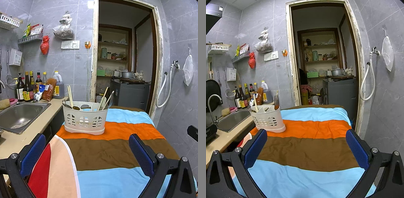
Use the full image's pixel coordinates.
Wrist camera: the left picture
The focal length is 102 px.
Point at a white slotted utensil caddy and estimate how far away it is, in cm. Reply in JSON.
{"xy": [85, 118], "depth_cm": 40.9}
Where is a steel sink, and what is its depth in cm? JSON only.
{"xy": [20, 113], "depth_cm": 74.7}
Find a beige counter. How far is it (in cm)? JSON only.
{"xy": [6, 145], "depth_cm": 29.4}
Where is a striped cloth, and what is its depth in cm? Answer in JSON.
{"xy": [105, 152], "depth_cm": 33.2}
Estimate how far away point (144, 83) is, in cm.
131.4
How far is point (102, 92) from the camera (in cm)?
214.2
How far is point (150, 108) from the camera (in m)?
1.027
